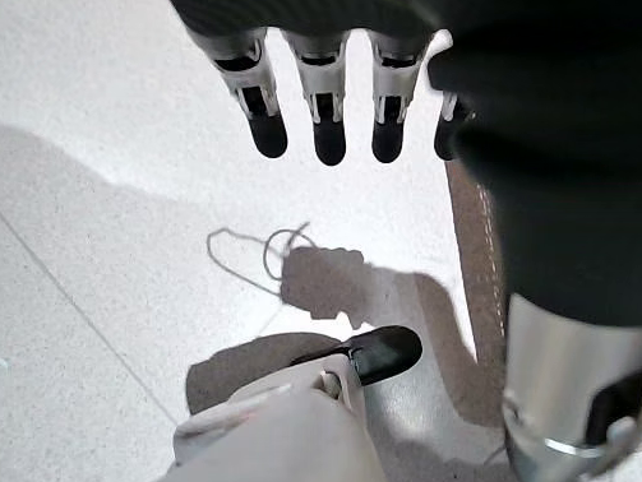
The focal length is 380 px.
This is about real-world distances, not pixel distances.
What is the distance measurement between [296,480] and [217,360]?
43.6cm

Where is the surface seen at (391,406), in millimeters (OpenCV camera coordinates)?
(104, 245, 555)

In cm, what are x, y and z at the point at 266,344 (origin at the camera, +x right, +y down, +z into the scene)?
(-8.1, 15.5, 56.9)

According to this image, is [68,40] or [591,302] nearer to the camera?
[591,302]

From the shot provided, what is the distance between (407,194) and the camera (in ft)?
1.992

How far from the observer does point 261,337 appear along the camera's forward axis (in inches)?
22.48

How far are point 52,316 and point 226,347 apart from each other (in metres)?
0.255

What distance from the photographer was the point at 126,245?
23.54 inches

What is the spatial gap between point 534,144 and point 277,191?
57.0 centimetres

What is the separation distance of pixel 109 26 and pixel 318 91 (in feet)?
2.326

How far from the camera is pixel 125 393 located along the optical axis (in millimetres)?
559

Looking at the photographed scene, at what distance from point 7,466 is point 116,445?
0.151 metres

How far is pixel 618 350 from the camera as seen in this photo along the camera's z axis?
0.084 m

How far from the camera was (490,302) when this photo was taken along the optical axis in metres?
0.573

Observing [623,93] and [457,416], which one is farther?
[457,416]

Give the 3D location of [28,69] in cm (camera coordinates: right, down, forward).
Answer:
(-47.7, -28.1, 64.6)

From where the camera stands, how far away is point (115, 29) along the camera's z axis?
2.160ft

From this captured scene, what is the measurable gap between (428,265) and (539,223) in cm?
54.2

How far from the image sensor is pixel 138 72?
645mm

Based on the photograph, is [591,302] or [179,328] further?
[179,328]

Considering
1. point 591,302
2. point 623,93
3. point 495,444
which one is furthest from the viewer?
point 495,444

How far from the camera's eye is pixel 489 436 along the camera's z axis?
542 millimetres

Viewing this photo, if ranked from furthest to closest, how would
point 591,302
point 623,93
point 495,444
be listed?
point 495,444, point 591,302, point 623,93
